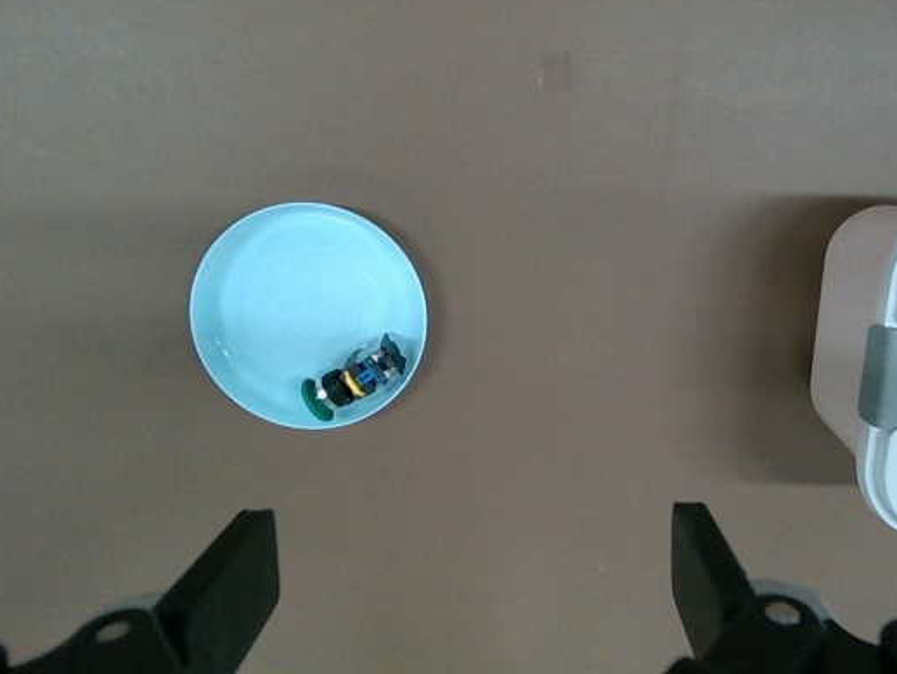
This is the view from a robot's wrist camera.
Express, in the camera's frame, the shift needed to bring the plate at column 274, row 293 to the location of the switch at column 359, row 378: left/right, up/down, forward/back.
right 74 mm, down 64 mm, back 22 mm
Fingers open to 410 mm. Is the plate at column 274, row 293 narrow enough for them? (Y/N)
Y
